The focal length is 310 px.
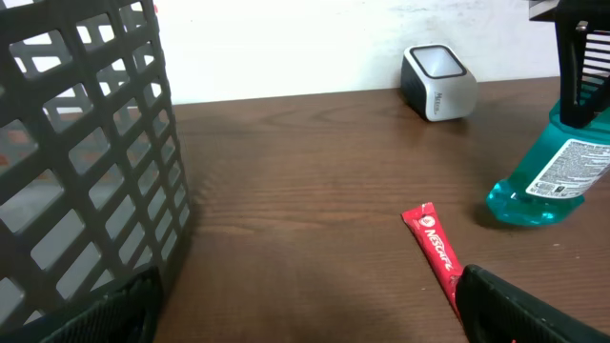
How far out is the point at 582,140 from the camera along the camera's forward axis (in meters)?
0.223

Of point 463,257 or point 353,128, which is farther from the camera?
point 353,128

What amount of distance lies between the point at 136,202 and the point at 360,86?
1.611 feet

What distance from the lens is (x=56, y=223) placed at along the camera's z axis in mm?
133

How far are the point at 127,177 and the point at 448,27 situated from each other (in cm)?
57.2

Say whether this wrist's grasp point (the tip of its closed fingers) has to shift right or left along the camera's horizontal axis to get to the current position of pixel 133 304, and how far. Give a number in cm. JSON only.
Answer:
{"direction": "left", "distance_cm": 4.6}

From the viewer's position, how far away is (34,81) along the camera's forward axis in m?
0.117

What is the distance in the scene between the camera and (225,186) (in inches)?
15.19

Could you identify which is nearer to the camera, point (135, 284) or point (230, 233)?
point (135, 284)

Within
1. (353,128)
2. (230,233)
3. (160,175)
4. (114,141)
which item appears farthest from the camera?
(353,128)

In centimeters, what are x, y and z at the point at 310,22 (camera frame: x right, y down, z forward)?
(0.5, -25.4, 52.3)

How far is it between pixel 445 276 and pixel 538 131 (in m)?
0.340

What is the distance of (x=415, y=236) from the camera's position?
1.022 ft

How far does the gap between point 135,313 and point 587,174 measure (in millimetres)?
313

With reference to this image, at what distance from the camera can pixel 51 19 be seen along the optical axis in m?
0.124

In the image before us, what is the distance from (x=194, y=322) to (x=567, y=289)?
1.025 ft

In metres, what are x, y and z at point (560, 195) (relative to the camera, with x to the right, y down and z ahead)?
(0.216, 0.020, 0.260)

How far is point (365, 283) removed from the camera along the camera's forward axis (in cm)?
27.1

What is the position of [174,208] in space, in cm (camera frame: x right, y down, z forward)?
(-10.9, 3.0, 25.6)

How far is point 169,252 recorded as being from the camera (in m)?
0.252

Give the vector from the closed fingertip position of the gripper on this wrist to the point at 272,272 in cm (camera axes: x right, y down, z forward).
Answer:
(-3.1, 5.8, 18.9)

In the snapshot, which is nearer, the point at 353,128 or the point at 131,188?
the point at 131,188

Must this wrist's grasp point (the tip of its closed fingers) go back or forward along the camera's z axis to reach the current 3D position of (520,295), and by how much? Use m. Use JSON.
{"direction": "back", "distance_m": 0.023}

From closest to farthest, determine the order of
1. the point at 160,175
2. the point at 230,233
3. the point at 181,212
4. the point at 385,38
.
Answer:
the point at 160,175 → the point at 181,212 → the point at 230,233 → the point at 385,38

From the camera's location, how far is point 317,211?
345 millimetres

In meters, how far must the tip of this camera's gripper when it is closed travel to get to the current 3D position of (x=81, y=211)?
0.120

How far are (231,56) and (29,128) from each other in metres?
0.469
